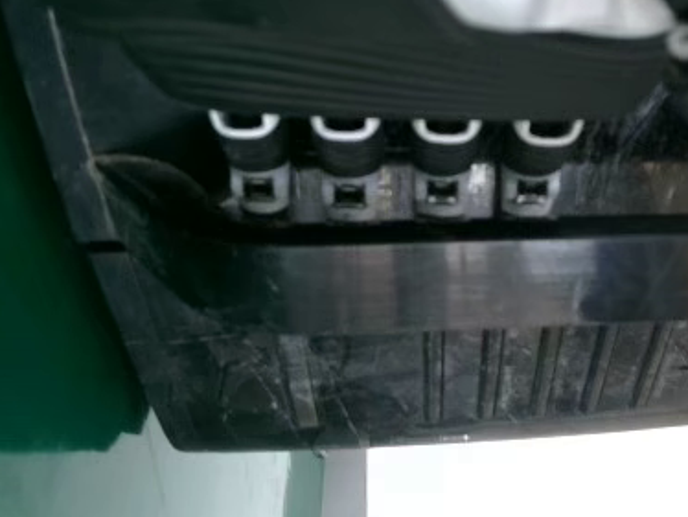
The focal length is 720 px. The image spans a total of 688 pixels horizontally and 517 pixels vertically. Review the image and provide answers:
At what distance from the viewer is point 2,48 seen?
0.15m

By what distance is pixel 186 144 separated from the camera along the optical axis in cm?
15.0

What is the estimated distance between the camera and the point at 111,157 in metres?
0.15

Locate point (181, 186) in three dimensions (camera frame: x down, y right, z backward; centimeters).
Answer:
(-1.5, -3.5, -15.2)

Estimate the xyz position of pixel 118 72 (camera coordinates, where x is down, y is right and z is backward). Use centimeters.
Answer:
(-3.7, -4.6, -13.9)

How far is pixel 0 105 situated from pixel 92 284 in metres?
0.07

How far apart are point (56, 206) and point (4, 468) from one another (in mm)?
68

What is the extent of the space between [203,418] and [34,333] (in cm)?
6.9

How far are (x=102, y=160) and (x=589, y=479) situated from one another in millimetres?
897

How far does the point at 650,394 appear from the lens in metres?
0.21

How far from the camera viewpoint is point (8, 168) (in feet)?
0.51

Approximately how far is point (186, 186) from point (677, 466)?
0.92 meters

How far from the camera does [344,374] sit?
0.20 meters

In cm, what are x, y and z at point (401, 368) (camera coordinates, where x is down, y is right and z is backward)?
(3.1, 1.6, -20.2)

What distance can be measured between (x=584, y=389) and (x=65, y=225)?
0.16 metres

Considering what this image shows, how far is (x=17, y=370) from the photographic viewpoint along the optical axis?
158 millimetres

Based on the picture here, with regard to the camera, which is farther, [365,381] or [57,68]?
[365,381]

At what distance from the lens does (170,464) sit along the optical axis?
0.853 ft

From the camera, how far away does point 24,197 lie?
0.538 feet
